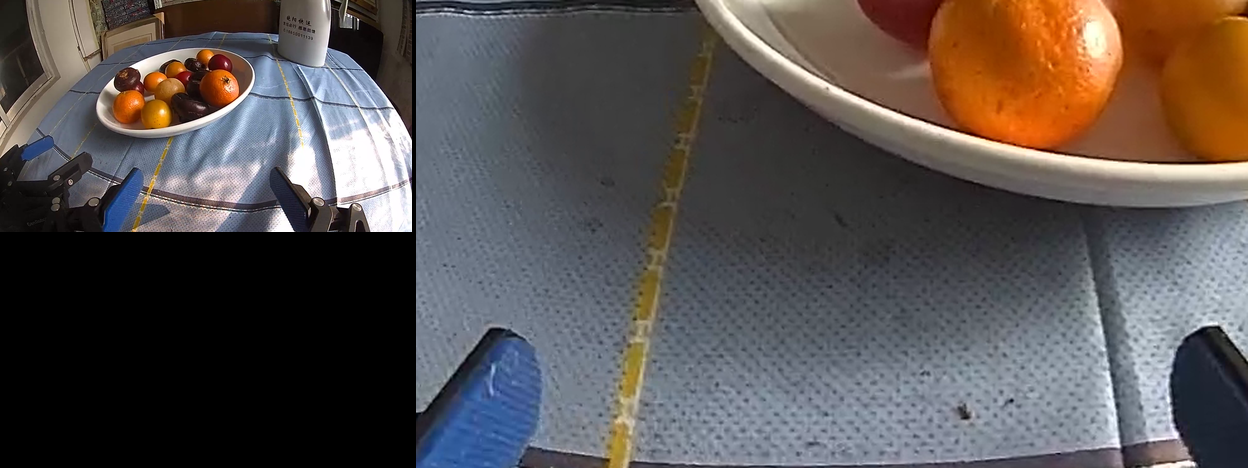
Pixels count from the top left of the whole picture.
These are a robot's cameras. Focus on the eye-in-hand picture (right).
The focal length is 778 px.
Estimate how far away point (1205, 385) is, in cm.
9.8
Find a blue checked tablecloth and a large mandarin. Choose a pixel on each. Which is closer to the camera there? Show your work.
Blue checked tablecloth: pixel (485, 201), depth ≈ 20.0 cm
Large mandarin: pixel (1025, 54), depth ≈ 16.8 cm
Compare the depths: 16.8 < 20.0
Answer: large mandarin
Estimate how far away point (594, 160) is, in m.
0.21
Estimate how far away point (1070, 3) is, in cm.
17.1
